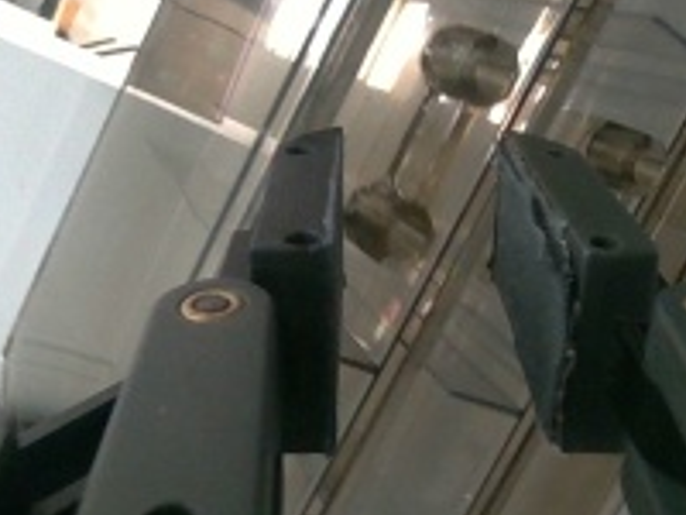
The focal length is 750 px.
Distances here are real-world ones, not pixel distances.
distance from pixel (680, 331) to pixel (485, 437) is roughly 7 cm
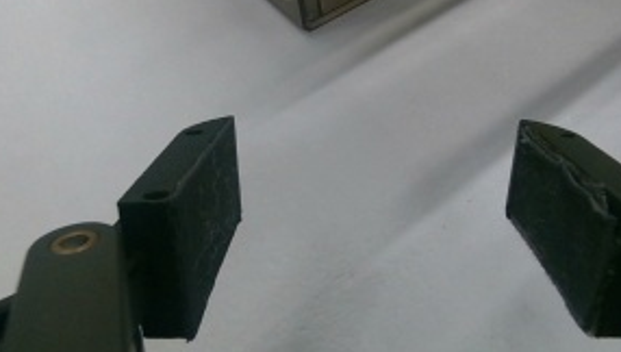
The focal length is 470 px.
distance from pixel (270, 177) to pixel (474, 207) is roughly 7 cm
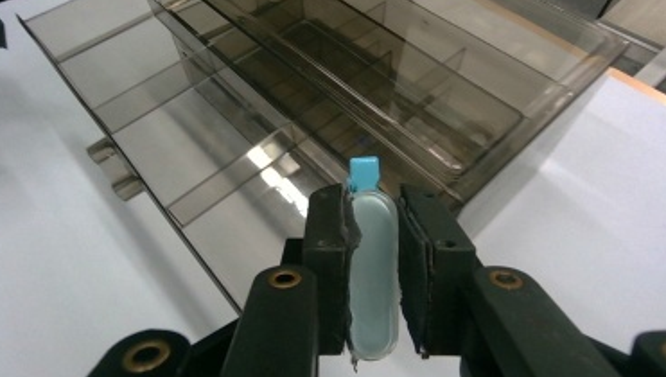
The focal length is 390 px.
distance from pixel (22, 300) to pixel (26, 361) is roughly 4 cm
